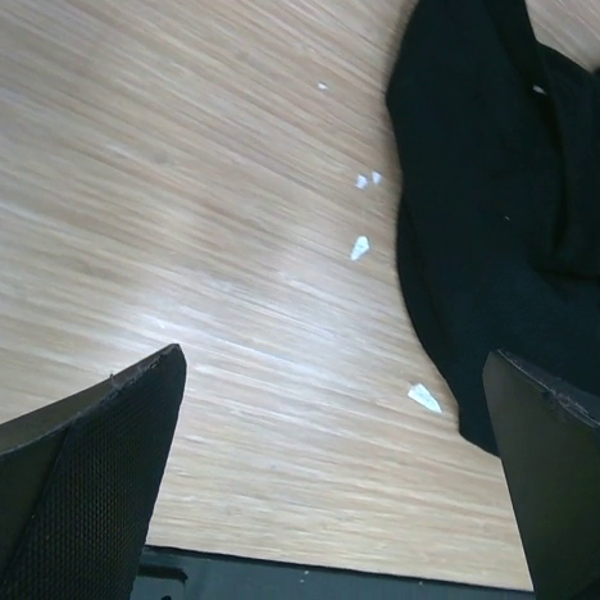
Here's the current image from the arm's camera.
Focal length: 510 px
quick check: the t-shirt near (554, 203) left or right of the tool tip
Right
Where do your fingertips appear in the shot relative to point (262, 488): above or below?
Above
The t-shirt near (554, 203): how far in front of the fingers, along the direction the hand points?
0.192 m
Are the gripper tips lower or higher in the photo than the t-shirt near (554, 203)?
Lower
